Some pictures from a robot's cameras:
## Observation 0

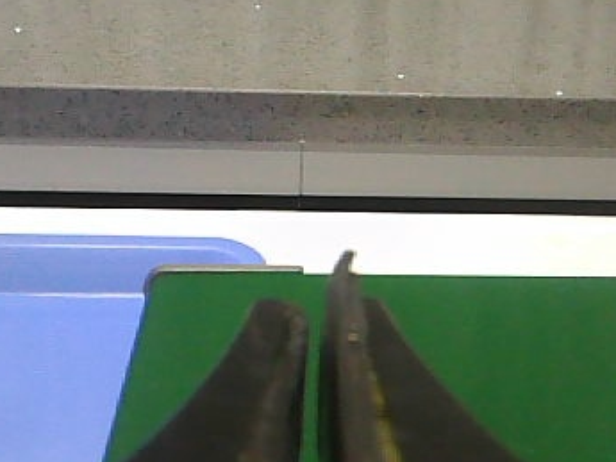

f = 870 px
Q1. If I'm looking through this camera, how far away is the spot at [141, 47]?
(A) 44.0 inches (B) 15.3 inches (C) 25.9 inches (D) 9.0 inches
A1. (C)

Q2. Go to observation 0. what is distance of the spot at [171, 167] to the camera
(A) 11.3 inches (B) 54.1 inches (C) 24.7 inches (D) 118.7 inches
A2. (C)

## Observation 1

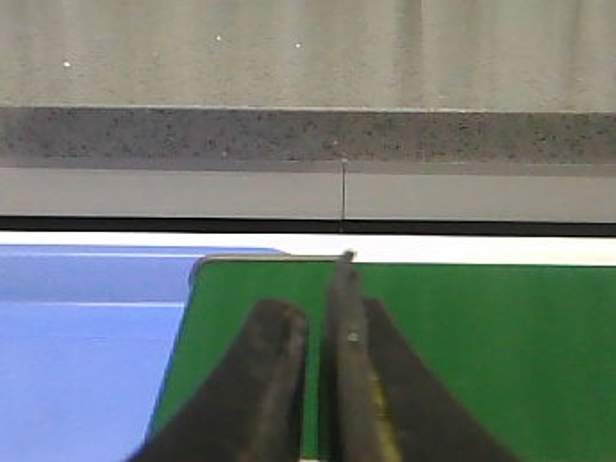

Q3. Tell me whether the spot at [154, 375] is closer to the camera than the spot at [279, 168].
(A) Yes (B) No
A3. (A)

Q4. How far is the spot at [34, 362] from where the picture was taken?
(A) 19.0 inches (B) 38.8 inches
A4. (A)

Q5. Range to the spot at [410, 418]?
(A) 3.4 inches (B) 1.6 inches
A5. (A)

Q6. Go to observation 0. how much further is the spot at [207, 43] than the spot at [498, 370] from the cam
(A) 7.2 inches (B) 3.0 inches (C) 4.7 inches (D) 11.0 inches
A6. (D)

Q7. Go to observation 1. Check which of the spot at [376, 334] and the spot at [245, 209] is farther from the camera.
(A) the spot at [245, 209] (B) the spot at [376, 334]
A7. (A)

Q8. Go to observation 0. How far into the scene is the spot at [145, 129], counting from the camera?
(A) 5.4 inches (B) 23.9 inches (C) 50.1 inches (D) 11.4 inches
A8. (B)

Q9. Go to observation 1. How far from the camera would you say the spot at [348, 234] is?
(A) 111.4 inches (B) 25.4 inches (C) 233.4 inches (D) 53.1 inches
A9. (B)

